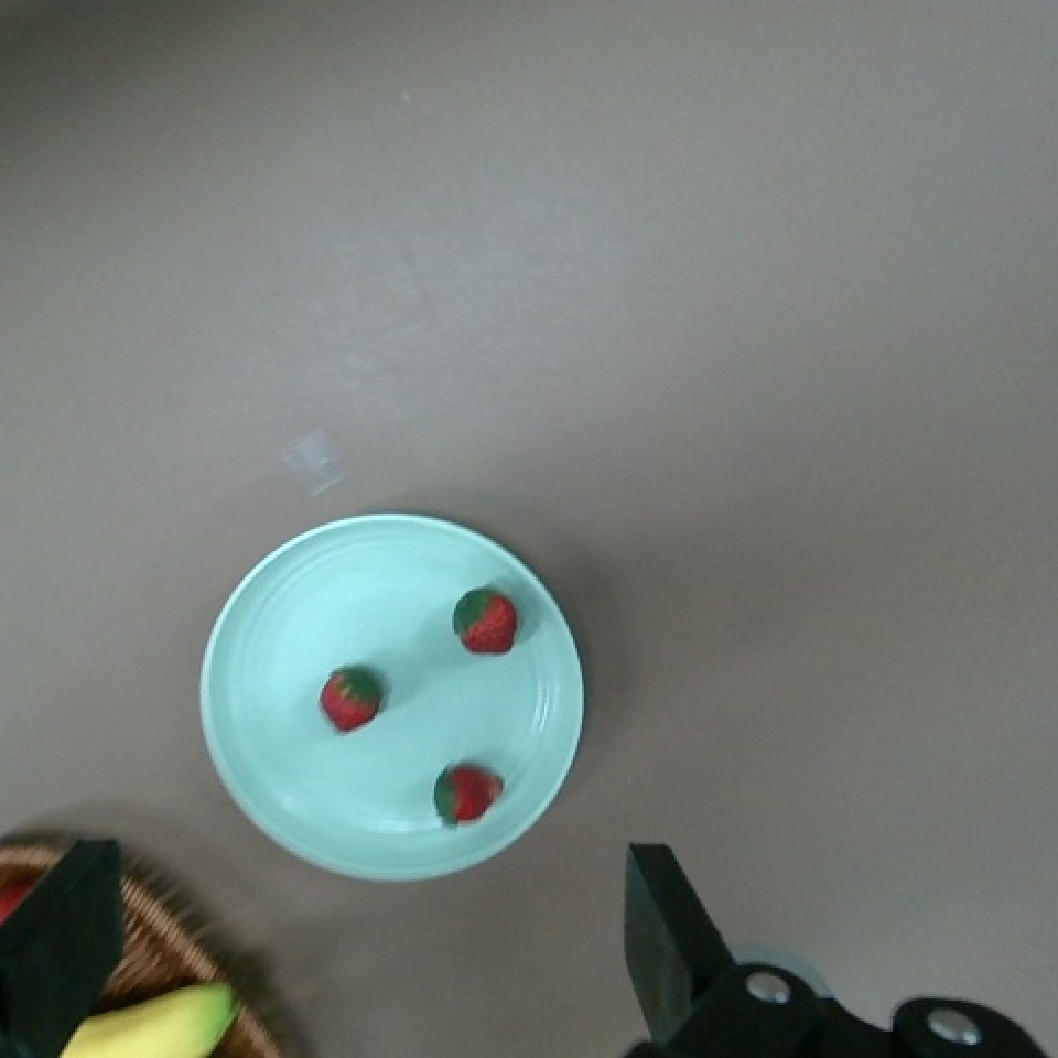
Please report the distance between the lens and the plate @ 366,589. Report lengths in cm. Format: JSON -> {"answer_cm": 45.3}
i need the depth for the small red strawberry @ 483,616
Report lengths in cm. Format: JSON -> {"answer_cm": 42.2}
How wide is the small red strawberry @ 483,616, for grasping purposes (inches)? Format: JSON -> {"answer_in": 1.3}
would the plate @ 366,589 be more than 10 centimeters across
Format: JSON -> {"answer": true}
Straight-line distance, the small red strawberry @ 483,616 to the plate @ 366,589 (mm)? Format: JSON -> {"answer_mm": 68}
